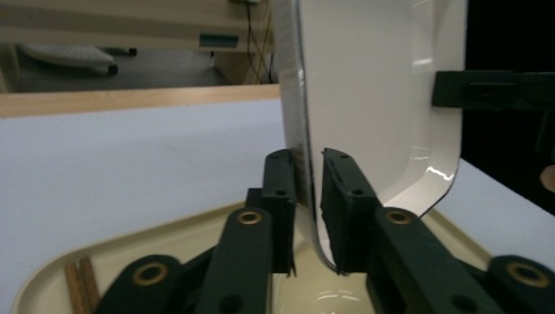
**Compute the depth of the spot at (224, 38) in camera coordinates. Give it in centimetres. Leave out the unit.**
148.6

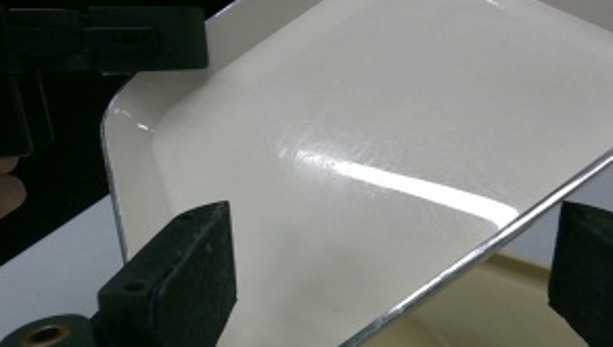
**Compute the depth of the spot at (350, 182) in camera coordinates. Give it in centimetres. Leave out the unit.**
15.1

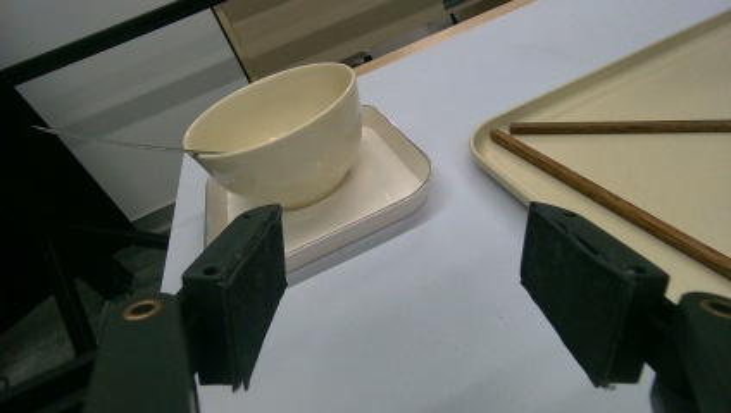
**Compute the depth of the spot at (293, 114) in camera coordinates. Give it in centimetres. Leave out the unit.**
30.2

